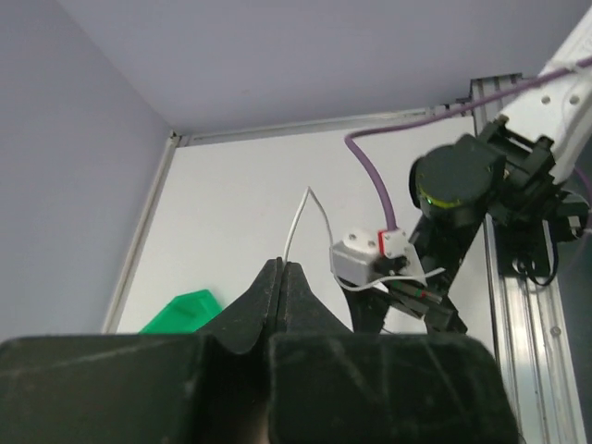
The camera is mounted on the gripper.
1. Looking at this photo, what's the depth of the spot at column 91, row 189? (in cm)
74.2 cm
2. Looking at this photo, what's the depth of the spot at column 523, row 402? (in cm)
48.3 cm
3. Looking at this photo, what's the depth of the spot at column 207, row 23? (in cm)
67.6 cm
